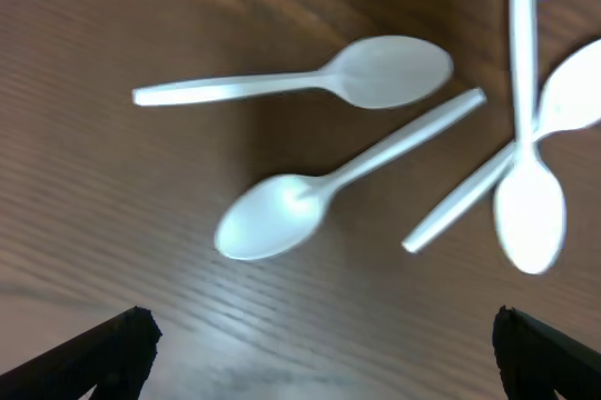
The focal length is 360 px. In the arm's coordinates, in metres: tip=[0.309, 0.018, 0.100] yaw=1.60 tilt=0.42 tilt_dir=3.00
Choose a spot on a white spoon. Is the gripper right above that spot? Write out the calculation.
White spoon: at (593, 81)
Going straight down, the gripper lands at: (303, 250)
Offset right in the picture ≈ 0.160 m
Offset up in the picture ≈ 0.096 m
Picture right, in the arm's axes = (cos(yaw), sin(yaw)) = (cos(1.60), sin(1.60)) = (-0.029, 1.000)
Picture up, in the arm's axes = (-sin(yaw), cos(yaw)) = (-1.000, -0.029)
Move = offset right × picture right + offset up × picture up = 0.160 × (-0.029, 1.000) + 0.096 × (-1.000, -0.029) = (-0.101, 0.157) m
Goal = tip + move = (0.309, 0.018) + (-0.101, 0.157) = (0.208, 0.175) m
Distance to move = √((-0.101)² + 0.157²) = 0.187 m
Lined up (within 0.02 m)? 0.187 ≥ 0.02, so no
